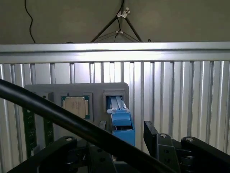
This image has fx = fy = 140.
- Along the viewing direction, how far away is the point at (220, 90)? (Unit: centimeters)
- 28.8 cm
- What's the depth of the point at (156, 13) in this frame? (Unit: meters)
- 1.087 m
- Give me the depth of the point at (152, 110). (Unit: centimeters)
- 28.9 cm
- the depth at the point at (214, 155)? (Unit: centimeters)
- 7.9 cm
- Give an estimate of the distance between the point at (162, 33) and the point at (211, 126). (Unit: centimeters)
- 95.7 cm
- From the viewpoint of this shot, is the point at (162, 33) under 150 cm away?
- yes
